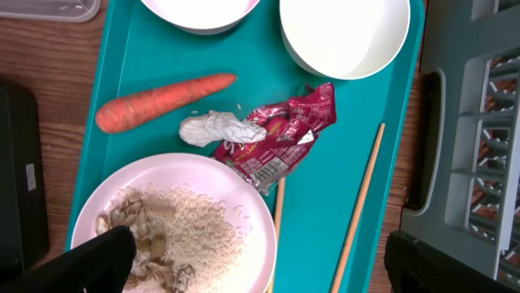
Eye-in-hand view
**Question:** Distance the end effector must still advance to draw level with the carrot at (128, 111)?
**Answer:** 0.146 m.

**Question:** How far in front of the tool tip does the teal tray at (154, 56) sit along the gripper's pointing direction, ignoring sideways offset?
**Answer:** 0.193 m.

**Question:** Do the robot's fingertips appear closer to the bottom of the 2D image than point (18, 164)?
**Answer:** Yes.

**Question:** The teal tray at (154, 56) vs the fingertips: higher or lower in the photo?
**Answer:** Higher.

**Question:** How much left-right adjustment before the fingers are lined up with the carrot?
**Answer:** Left 0.113 m.

